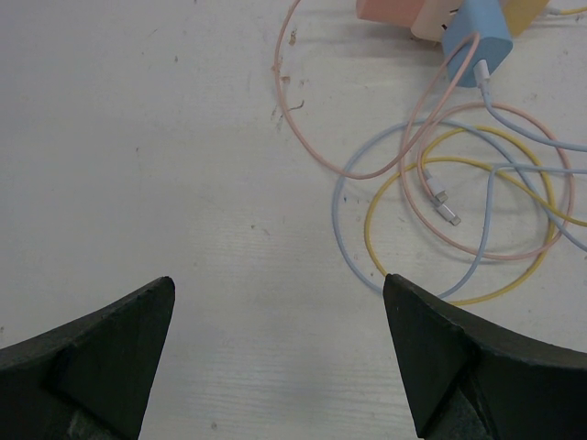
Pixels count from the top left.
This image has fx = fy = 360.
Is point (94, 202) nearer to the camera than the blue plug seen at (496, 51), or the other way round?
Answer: Weighing the blue plug seen at (496, 51) against point (94, 202) for camera distance, the nearer is the blue plug seen at (496, 51).
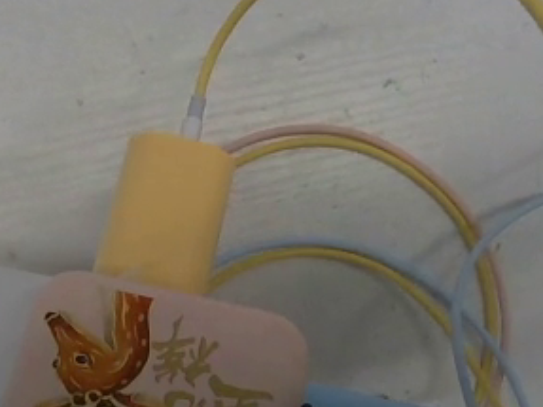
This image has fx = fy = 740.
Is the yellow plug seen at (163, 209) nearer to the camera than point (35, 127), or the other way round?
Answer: Weighing point (35, 127) against the yellow plug seen at (163, 209) for camera distance, the nearer is the yellow plug seen at (163, 209).
